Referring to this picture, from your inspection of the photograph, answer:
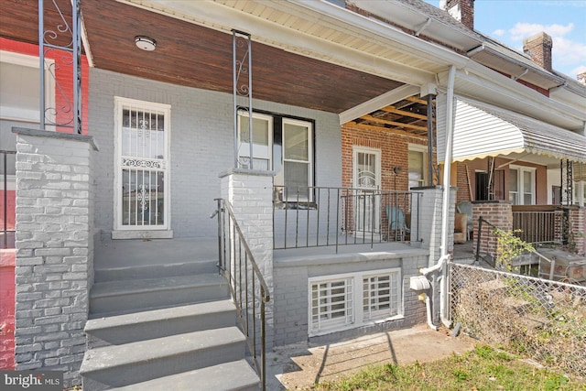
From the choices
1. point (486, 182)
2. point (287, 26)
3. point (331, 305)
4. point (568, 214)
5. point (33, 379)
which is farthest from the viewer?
point (486, 182)

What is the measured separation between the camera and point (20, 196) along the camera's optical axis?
2299 mm

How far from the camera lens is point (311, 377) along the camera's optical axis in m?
2.91

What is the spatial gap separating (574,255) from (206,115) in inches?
303

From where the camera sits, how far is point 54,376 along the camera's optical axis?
7.77 feet

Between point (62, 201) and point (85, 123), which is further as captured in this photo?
point (85, 123)

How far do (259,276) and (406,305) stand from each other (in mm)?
2986

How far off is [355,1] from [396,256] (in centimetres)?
484

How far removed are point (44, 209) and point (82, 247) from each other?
42cm

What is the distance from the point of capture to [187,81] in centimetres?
478

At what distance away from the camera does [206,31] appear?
3.41 metres

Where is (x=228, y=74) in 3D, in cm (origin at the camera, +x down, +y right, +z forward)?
(-188, -100, 455)

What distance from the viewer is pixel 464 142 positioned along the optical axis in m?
4.39

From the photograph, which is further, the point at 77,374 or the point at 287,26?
the point at 287,26

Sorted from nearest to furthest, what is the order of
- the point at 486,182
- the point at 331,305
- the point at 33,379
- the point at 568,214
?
1. the point at 33,379
2. the point at 331,305
3. the point at 568,214
4. the point at 486,182

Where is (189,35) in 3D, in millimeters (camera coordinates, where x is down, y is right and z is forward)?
(-1905, -1236, 3479)

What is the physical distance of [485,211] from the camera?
17.3 ft

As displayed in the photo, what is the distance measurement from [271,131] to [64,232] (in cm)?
397

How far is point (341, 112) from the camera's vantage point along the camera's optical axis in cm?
633

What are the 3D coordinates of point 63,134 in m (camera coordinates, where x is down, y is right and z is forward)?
(-0.51, -1.89, 2.41)

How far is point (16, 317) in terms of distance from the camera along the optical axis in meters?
2.30

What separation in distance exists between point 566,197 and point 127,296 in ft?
33.8

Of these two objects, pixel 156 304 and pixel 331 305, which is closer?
pixel 156 304
